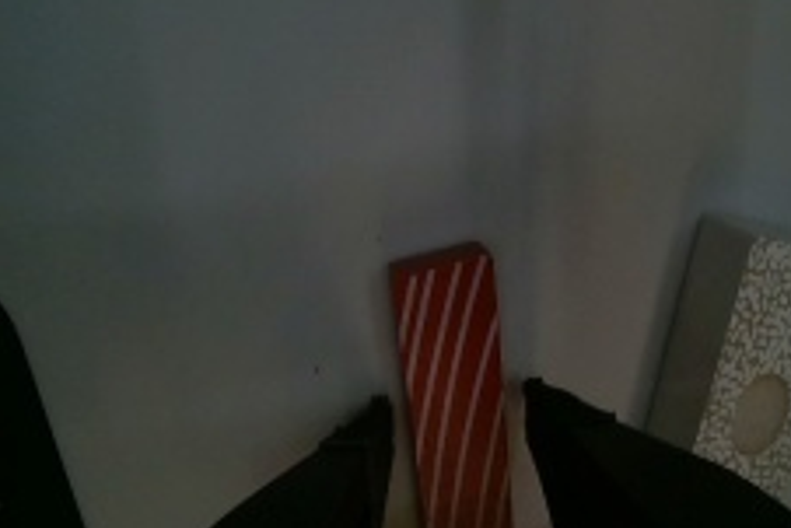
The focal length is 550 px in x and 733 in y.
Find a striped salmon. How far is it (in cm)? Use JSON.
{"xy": [449, 417], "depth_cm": 13.6}
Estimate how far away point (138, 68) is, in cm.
11.4
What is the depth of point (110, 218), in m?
0.12
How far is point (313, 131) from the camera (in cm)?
12.3
